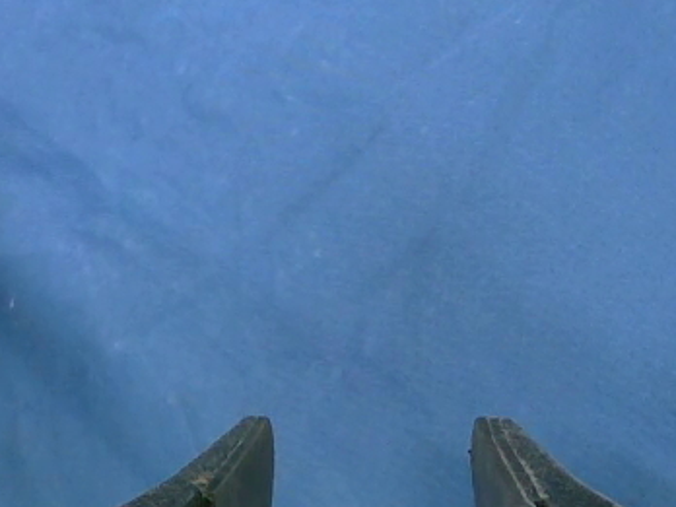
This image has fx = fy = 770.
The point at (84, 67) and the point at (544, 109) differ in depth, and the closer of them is the point at (544, 109).
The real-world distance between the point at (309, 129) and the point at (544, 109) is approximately 0.073 m.
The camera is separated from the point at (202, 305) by 0.254 m.
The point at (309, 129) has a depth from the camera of 0.249 m.
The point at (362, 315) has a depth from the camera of 0.241 m.
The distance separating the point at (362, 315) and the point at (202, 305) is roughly 0.053 m.
